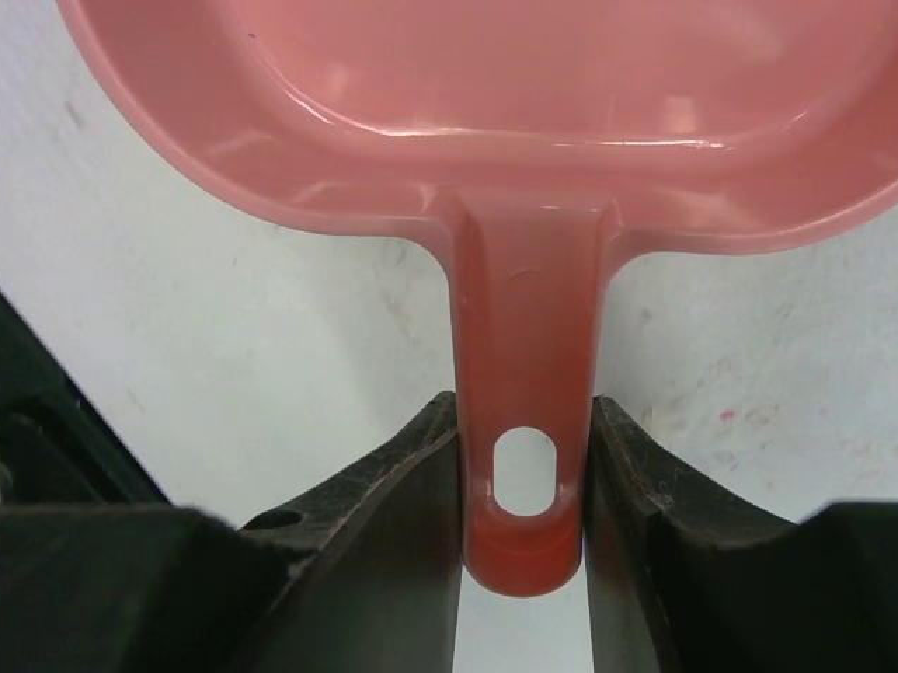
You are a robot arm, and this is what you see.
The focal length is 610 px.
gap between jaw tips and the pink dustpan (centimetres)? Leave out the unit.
6.4
